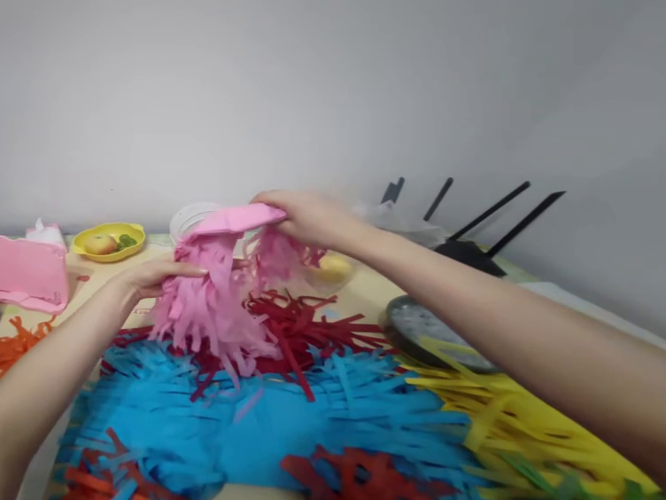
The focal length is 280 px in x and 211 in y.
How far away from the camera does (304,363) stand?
0.479 m

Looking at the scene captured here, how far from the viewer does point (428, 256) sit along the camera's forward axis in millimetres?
317

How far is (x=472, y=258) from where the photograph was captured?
0.960 meters

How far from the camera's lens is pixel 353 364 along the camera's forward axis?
1.602 ft

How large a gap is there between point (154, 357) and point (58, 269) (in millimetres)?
273

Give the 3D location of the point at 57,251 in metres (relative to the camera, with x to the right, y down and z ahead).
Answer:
(-0.446, 0.011, 0.357)

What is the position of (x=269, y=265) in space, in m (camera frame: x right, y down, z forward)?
(-0.074, 0.031, 0.408)

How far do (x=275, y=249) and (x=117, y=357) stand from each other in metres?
0.336

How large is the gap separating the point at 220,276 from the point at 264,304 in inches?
11.31

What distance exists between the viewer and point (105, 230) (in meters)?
0.609

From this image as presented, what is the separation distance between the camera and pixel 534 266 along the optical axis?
3.246 feet

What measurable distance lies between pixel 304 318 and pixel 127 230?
0.520 metres

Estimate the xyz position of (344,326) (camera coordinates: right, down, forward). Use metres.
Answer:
(0.015, 0.179, 0.601)

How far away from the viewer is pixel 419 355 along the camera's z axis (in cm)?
57.7

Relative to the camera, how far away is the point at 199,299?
0.288 m

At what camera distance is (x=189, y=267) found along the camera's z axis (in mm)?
288

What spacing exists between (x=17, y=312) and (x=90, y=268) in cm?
19.4
